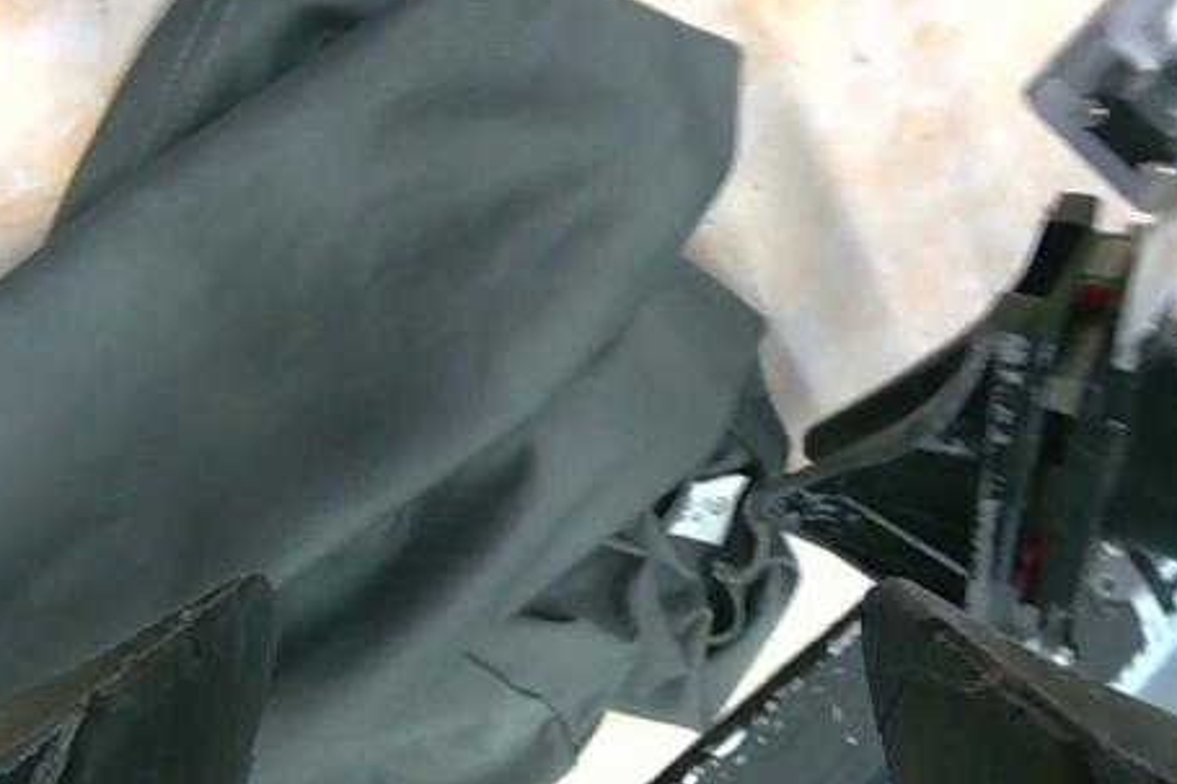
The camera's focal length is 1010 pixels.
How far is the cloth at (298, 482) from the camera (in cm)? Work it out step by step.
Actual size ≈ 18.9 cm
Edges: (38, 254), (589, 736)
Size in pixels = √((589 - 38)² + (736 - 254)²) = 732 px
Distance from the camera = focal length × actual size / size in pixels = 1010 × 18.9 / 732 = 26.1 cm
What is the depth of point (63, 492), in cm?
22.2
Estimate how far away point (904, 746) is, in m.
0.13
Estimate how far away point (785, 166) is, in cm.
36.4
